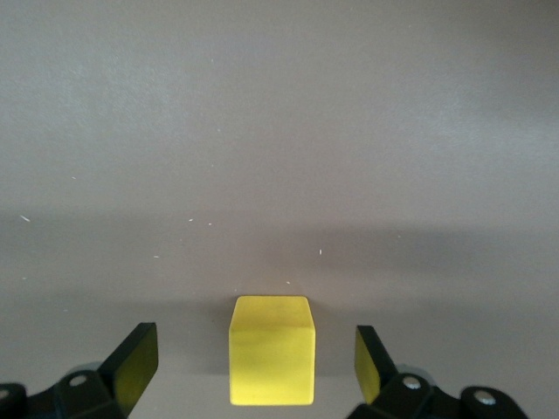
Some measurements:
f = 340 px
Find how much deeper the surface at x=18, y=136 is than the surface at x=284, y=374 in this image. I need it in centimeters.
Approx. 2.8 centimetres.
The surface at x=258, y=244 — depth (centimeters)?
Approx. 23.1 centimetres.
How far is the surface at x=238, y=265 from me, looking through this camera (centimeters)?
Approx. 23.2 centimetres.
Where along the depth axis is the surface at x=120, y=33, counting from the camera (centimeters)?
Approx. 21.0 centimetres.
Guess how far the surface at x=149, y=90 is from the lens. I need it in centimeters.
Approx. 21.5 centimetres.
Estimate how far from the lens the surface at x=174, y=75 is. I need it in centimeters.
Approx. 21.4 centimetres.
